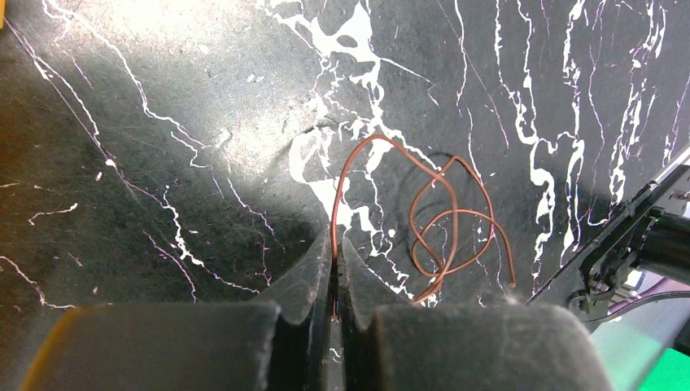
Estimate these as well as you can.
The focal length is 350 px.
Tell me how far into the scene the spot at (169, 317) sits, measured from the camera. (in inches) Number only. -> 1.3
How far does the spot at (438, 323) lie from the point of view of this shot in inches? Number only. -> 1.3
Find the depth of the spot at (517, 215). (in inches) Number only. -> 9.5
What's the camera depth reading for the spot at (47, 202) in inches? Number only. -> 4.2
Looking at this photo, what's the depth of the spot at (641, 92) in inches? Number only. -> 11.3
